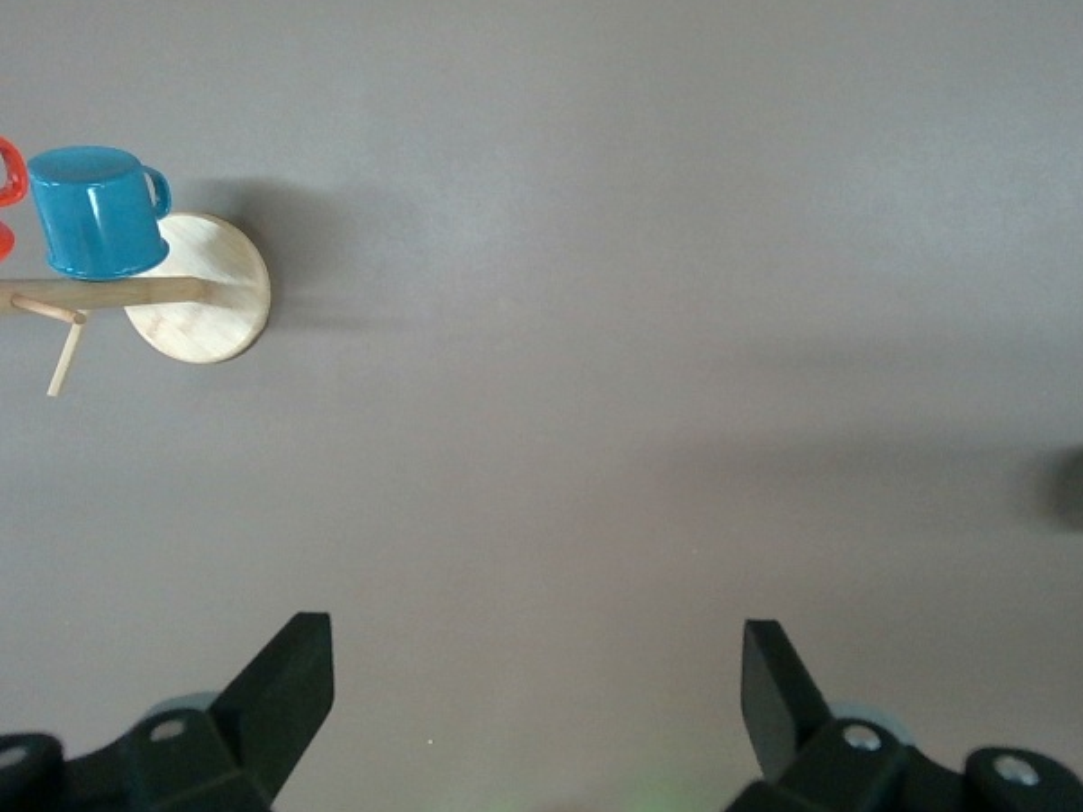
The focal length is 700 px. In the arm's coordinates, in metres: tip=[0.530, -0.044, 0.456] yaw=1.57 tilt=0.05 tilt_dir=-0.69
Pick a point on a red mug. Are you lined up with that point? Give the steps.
Red mug: pixel (13, 189)
Spot straight below the gripper: (589, 397)
Gap right in the picture ≈ -0.317 m
Gap up in the picture ≈ 0.152 m
Picture right, in the arm's axes = (cos(yaw), sin(yaw)) = (cos(1.57), sin(1.57)) = (0.001, 1.000)
Picture up, in the arm's axes = (-sin(yaw), cos(yaw)) = (-1.000, 0.001)
Move = gap right × picture right + gap up × picture up = -0.317 × (0.001, 1.000) + 0.152 × (-1.000, 0.001) = (-0.152, -0.317) m
Target = tip + move = (0.530, -0.044) + (-0.152, -0.317) = (0.378, -0.361) m
Length of the move = √((-0.152)² + (-0.317)²) = 0.352 m
Lined up (within 0.02 m)? 0.352 ≥ 0.02, so no
